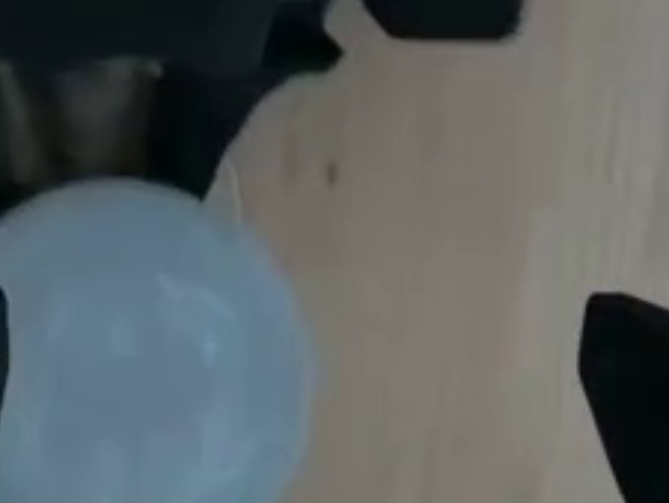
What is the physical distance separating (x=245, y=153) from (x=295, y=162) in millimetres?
16

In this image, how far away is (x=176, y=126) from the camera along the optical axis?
22.9 centimetres

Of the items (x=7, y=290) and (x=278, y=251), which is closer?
(x=7, y=290)

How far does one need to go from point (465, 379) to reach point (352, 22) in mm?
124

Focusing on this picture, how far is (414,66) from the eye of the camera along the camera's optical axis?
12.02 inches

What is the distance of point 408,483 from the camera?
33.5 centimetres

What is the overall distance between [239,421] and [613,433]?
5.8cm

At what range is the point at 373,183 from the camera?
31.0 cm

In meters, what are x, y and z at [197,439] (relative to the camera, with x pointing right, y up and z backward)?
(-0.020, -0.027, -0.142)

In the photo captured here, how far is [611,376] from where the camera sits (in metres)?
0.104

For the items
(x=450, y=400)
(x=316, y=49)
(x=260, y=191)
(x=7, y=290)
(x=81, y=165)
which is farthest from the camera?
(x=450, y=400)

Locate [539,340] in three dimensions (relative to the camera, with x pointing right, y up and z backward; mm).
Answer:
(67, -29, -341)

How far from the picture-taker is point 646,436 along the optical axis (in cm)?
9.8

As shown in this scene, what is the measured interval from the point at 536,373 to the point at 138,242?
0.749 feet

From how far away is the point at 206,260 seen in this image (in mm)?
141

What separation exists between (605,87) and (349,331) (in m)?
0.116

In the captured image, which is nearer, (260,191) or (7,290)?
(7,290)

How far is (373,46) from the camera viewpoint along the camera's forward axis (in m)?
0.300

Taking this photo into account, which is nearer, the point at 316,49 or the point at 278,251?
the point at 316,49

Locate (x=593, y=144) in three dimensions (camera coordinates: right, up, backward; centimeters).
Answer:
(8.4, 3.6, -33.1)

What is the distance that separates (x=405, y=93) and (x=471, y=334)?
3.29 inches

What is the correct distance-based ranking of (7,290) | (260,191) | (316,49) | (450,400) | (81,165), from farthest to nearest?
(450,400) → (260,191) → (81,165) → (316,49) → (7,290)

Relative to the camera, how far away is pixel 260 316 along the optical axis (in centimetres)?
14.3
